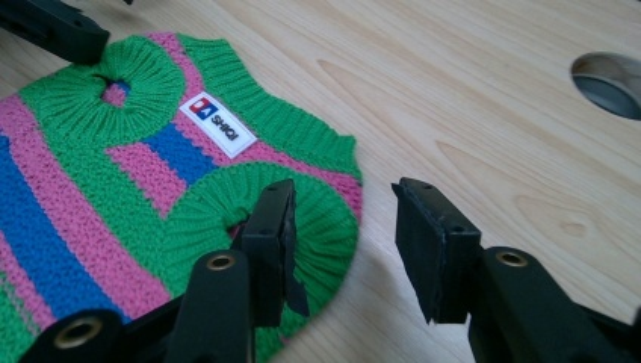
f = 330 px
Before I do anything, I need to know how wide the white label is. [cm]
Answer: 1.4
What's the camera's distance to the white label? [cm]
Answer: 14.6
